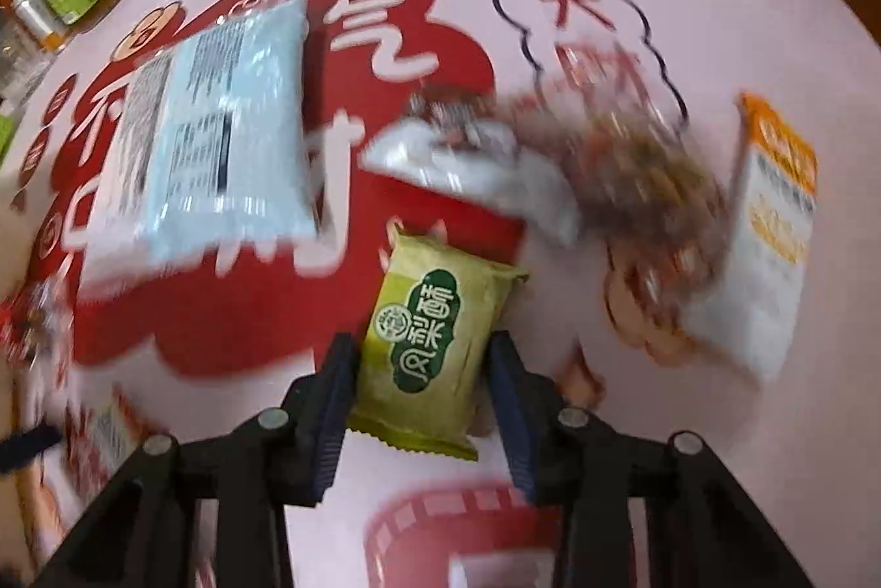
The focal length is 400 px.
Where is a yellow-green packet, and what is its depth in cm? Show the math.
Location: (443, 297)
Edge pixels: (367, 330), (481, 361)
Size in the image = sqrt((481 - 367)^2 + (361 - 330)^2) = 118 px
Actual size ≈ 3.5 cm
Depth = focal length * actual size / size in the image = 400 * 3.5 / 118 = 11.9 cm
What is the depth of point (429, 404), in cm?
10.9
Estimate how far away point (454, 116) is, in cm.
15.1
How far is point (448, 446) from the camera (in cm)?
10.7
